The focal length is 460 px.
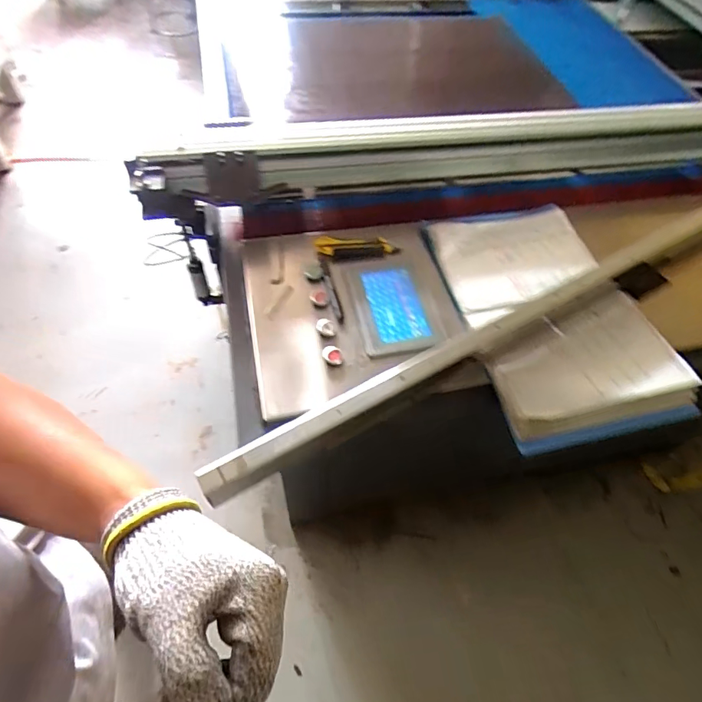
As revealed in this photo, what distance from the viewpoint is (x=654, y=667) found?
1.184 metres

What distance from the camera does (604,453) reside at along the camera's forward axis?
1323 millimetres

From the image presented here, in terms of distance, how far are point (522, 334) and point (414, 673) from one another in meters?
0.924

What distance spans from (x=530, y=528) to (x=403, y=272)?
3.013ft

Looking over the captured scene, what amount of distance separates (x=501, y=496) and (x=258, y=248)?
0.986 metres

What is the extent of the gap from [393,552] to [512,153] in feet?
3.391

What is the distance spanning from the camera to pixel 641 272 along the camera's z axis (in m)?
0.810

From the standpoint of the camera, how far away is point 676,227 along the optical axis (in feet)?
2.595

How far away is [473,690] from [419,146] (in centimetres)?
126.6

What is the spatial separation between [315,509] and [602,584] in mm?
830

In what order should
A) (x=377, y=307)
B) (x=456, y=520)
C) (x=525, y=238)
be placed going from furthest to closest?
(x=456, y=520) > (x=525, y=238) > (x=377, y=307)

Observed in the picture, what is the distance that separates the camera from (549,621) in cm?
123.4

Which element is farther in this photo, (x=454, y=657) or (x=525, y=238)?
(x=454, y=657)

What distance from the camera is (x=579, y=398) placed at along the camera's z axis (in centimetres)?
68.8

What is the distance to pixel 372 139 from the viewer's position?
2.814 ft

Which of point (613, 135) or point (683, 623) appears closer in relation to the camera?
point (613, 135)

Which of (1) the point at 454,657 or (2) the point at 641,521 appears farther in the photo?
(2) the point at 641,521

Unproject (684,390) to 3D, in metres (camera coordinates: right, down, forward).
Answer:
(0.506, 0.060, 0.694)

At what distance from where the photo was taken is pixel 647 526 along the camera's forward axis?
4.378 ft

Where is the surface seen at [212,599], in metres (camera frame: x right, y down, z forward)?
(-0.068, 0.122, 0.223)

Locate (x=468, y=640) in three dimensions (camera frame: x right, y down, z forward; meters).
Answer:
(0.305, 0.753, 1.183)

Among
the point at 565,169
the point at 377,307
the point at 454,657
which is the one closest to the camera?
the point at 377,307

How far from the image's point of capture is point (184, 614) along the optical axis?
0.706 ft
